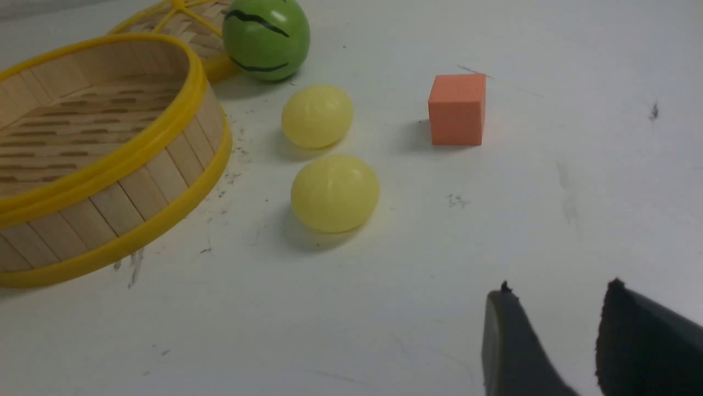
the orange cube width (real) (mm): 35
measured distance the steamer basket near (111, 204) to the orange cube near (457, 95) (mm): 225
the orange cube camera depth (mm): 320
